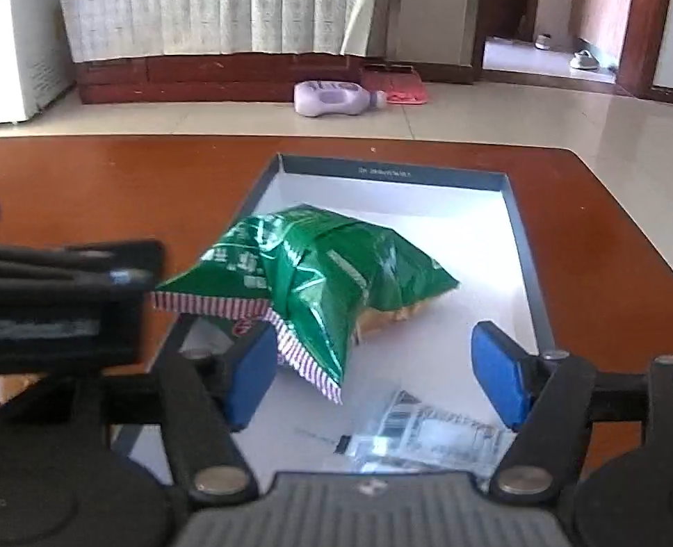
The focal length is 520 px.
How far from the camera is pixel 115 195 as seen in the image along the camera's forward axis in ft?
1.325

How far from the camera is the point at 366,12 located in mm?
1637

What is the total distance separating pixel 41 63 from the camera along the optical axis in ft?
5.661

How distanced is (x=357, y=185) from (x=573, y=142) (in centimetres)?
159.1

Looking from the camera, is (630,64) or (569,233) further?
(630,64)

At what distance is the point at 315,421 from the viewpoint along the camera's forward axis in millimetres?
224

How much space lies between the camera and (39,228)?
360 mm

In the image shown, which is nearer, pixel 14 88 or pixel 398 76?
pixel 14 88

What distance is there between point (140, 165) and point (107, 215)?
0.089m

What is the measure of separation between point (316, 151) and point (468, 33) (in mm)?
1931

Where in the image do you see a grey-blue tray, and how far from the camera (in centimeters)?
[521, 254], 30.4 centimeters

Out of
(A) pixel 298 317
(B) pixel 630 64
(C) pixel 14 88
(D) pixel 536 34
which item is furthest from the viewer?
(D) pixel 536 34

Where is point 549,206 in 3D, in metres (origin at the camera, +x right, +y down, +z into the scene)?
(0.178, -0.054, 0.402)

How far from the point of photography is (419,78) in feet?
6.800

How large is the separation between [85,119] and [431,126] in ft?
4.352

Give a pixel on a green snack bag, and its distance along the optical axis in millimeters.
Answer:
[325,272], 207 millimeters

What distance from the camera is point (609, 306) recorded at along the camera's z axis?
0.984 feet

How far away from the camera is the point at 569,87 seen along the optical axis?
7.323 feet

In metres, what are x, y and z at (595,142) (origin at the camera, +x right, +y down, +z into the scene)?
(0.961, -0.469, 1.689)

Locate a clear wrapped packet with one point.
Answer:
(430, 432)
